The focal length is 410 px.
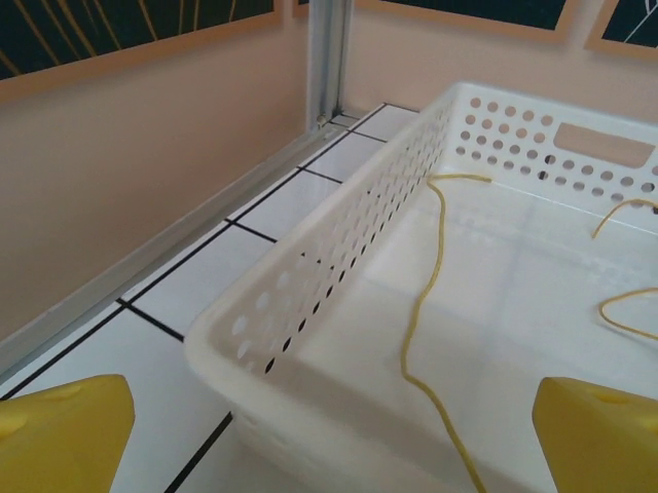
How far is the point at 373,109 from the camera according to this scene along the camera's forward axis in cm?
52.9

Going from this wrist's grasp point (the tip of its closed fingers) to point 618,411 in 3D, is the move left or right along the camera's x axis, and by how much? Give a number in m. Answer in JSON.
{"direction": "right", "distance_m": 0.052}

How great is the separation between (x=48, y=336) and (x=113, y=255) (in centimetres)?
8.7

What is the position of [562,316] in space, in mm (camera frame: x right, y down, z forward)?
(150, 43, 257)

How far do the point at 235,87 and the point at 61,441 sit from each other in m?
0.370

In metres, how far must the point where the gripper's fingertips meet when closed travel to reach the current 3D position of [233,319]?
0.072

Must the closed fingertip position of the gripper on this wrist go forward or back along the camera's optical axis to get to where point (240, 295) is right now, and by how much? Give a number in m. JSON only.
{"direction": "forward", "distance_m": 0.060}

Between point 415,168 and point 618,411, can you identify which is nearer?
point 618,411

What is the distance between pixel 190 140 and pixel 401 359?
0.851 feet

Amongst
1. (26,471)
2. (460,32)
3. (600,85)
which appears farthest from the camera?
(460,32)

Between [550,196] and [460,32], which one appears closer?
[550,196]

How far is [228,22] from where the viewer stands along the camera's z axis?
1.167 feet

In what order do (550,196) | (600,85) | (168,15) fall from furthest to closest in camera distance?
(600,85) → (550,196) → (168,15)

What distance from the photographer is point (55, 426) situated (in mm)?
70

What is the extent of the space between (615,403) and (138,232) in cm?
32.9

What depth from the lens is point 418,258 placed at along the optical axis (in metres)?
0.292

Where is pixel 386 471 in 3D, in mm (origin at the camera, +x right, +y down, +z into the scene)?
(16, 61, 111)

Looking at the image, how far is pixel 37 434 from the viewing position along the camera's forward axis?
0.217 feet

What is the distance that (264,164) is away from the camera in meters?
0.448

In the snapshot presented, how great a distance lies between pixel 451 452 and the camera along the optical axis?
18.9 cm

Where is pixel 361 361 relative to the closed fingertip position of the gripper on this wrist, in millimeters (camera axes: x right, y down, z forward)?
(18, 28, 130)

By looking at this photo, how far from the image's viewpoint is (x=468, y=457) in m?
0.186

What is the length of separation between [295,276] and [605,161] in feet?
0.962

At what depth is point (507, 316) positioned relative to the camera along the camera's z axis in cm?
25.5

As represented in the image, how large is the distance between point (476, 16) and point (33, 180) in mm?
425

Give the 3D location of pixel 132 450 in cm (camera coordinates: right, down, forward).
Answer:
(-8.9, 9.2, 18.4)

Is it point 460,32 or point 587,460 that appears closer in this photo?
point 587,460
